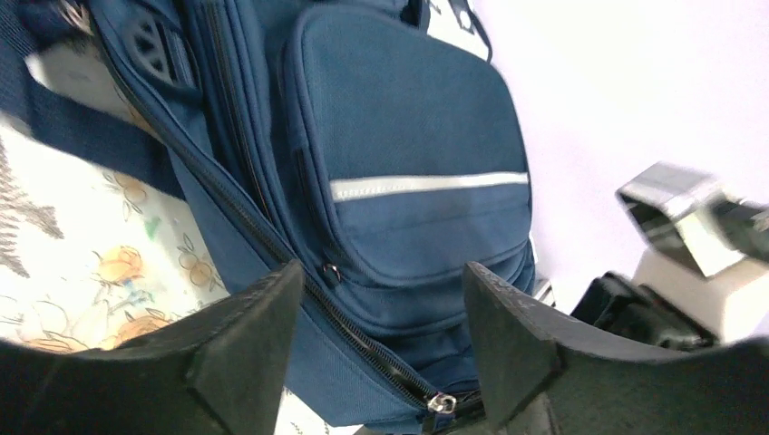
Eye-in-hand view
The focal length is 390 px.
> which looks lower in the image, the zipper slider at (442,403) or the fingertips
the zipper slider at (442,403)
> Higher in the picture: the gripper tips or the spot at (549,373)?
the gripper tips
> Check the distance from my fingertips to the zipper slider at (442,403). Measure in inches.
3
